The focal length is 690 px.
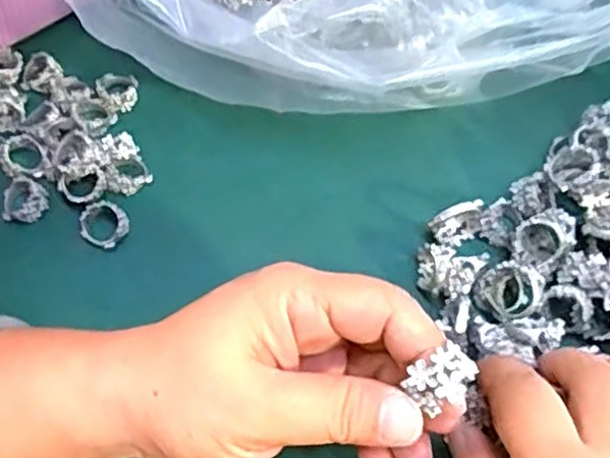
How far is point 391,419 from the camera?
0.218 m

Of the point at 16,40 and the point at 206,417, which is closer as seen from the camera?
the point at 206,417

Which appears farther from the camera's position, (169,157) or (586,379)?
(169,157)

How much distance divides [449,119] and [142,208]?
0.171 m

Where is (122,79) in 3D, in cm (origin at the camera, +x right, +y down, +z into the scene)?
(-10.1, -8.3, 37.7)

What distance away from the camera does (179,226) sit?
0.347 metres

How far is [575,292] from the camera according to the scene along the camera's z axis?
314 mm

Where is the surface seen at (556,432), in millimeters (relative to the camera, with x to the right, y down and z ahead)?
(79, 64, 223)

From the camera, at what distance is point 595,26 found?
1.039 feet

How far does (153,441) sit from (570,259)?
0.668 ft

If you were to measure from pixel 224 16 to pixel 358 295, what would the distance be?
171mm

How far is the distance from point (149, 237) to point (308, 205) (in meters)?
0.081

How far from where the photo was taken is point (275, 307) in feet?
0.737

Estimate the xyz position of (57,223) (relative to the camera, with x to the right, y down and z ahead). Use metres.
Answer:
(-0.122, -0.003, 0.335)

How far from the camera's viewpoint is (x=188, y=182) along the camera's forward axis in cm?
35.9

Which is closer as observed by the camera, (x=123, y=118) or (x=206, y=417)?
(x=206, y=417)

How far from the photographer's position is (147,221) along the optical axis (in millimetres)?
345

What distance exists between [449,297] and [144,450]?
6.04 inches

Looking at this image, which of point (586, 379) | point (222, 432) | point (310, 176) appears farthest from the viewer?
point (310, 176)

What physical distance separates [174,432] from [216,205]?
0.155m

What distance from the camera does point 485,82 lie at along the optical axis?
0.342 metres

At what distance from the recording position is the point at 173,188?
356 millimetres

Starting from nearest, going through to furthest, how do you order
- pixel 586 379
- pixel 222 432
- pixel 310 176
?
pixel 222 432, pixel 586 379, pixel 310 176
